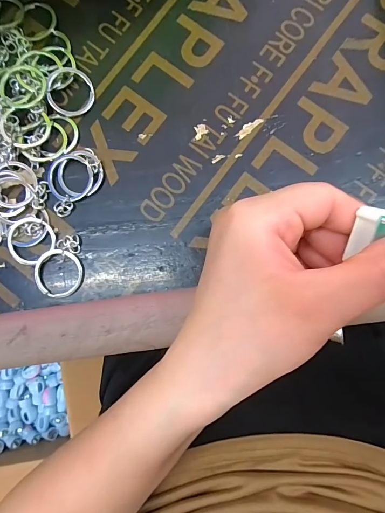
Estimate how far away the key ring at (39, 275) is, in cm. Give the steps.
Edge pixels: (34, 273), (84, 273)
Actual size ≈ 3.1 cm
Size in pixels = 84 - 34 = 50 px
Focal length ≈ 320 px
Depth = focal length · actual size / size in pixels = 320 · 3.1 / 50 = 19.8 cm
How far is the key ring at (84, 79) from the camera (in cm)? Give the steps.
Edge pixels: (69, 67), (70, 118)
Actual size ≈ 3.3 cm
Size in pixels = √((70 - 69)² + (118 - 67)²) = 51 px
Depth = focal length · actual size / size in pixels = 320 · 3.3 / 51 = 20.7 cm
